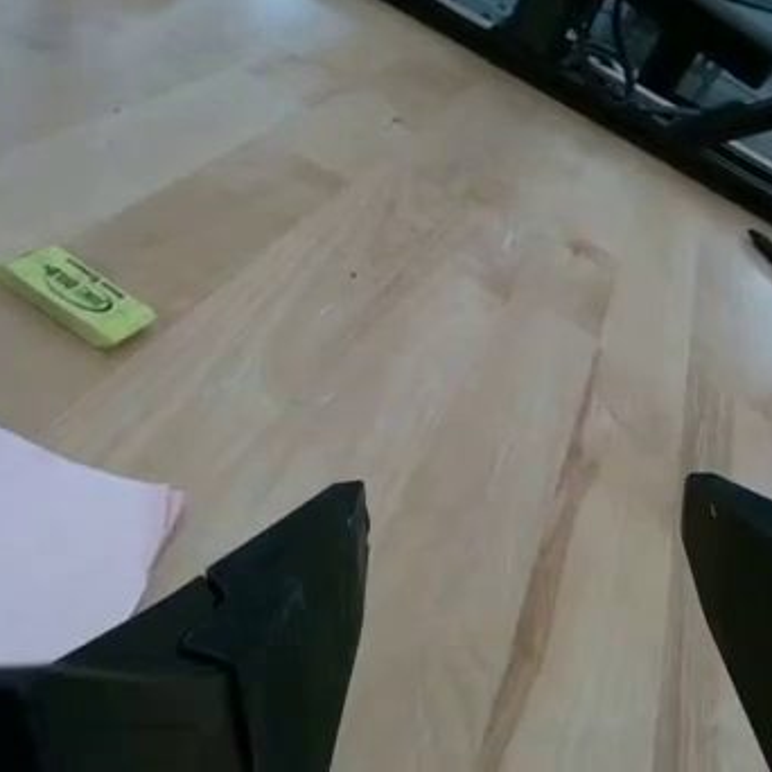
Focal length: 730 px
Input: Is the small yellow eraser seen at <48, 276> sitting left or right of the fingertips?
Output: Left!
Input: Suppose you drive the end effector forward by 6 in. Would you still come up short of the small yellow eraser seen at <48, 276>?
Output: no
